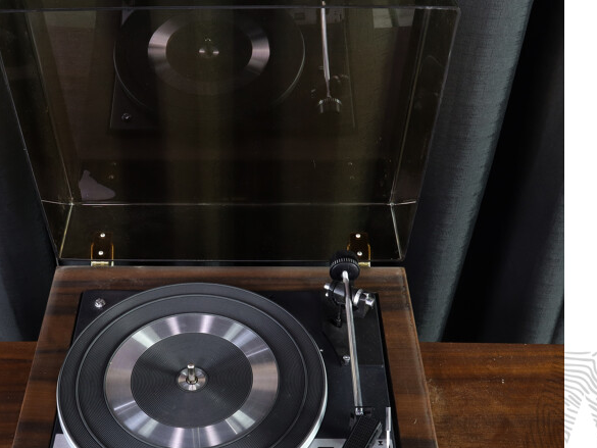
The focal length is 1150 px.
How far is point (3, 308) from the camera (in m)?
1.607
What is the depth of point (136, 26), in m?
1.160
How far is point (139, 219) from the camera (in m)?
1.339
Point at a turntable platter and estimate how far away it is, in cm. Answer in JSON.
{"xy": [191, 393], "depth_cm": 113.0}
